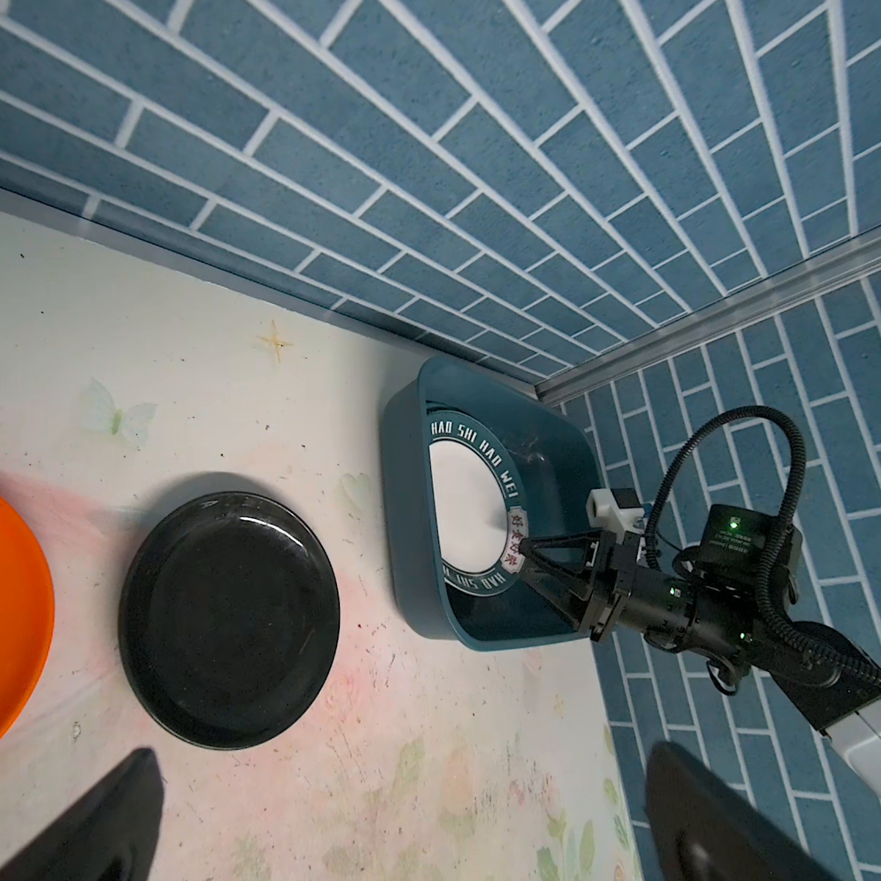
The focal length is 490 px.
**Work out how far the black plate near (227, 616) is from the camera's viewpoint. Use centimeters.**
32.3

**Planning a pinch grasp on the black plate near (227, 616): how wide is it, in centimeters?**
14.6

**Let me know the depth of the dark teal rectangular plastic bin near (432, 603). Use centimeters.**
38.4

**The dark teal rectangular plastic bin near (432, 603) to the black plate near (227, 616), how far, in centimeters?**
15.1

